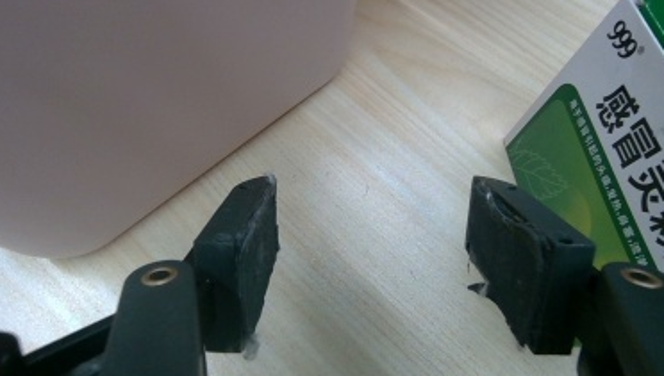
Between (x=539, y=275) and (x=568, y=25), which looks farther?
(x=568, y=25)

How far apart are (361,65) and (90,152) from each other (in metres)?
0.121

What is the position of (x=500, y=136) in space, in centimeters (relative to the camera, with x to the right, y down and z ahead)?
(7.5, -2.3, 17.0)

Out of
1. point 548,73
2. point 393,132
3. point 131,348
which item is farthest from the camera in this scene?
point 548,73

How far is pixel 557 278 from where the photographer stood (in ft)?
0.222

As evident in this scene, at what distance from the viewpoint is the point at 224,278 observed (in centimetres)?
7.2

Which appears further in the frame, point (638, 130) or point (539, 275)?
point (638, 130)

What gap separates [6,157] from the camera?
0.287ft

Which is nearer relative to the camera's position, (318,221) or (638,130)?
(638,130)

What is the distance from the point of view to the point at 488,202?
0.088m

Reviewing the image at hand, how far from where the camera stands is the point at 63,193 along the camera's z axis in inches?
4.19

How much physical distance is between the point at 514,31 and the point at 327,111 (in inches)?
4.50

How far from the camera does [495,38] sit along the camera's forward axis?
19.6 cm

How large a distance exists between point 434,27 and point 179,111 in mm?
140

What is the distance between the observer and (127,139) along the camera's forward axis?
0.361 ft

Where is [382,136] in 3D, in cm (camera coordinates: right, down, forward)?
(2.2, -2.2, 16.5)

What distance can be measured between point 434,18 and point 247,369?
0.600 feet

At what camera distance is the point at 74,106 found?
3.56 inches

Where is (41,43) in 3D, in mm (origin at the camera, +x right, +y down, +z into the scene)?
(-57, -28, 76)

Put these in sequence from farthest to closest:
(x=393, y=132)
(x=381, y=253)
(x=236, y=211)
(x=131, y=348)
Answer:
1. (x=393, y=132)
2. (x=381, y=253)
3. (x=236, y=211)
4. (x=131, y=348)

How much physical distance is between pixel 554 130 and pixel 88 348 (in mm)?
144

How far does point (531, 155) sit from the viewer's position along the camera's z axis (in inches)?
5.82

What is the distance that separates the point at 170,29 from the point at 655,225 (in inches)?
5.20
